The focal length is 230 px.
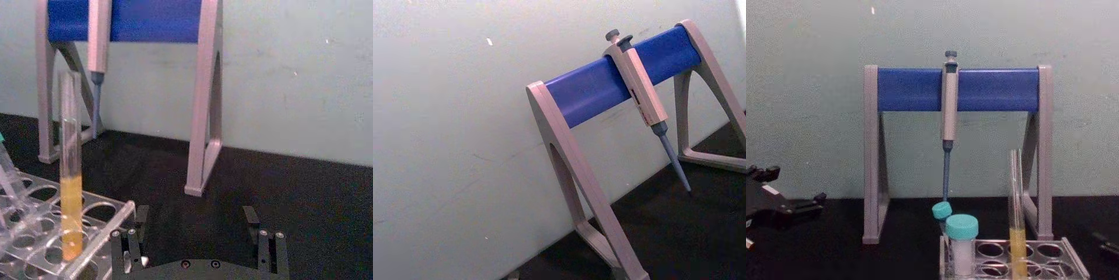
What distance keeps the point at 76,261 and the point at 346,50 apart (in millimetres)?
447

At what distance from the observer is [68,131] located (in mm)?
201

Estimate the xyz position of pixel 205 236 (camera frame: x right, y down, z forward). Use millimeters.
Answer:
(24, 113, 269)

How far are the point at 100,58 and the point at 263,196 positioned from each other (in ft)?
1.006

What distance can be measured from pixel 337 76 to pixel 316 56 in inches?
1.90

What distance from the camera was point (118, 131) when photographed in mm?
552

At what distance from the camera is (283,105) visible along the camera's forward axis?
420mm

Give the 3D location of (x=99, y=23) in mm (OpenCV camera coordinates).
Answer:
(-117, -159, 311)

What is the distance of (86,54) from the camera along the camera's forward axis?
0.510 m

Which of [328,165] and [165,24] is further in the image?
[328,165]

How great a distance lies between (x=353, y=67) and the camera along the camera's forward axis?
1.198 ft

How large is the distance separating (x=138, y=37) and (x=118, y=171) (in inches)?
8.52

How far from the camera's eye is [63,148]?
0.203 meters

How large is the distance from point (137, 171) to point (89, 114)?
0.712ft

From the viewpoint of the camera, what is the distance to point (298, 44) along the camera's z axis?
1.229ft

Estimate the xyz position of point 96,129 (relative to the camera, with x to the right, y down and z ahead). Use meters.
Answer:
(-0.136, -0.016, 0.351)

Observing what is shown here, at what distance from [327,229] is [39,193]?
39.0cm

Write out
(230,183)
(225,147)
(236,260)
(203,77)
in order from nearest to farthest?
1. (236,260)
2. (203,77)
3. (230,183)
4. (225,147)

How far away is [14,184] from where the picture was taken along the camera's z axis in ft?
0.783

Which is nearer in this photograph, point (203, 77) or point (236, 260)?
point (236, 260)

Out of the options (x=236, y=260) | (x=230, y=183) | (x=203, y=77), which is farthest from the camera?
(x=230, y=183)

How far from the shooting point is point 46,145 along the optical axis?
408mm

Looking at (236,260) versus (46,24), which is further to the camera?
(46,24)
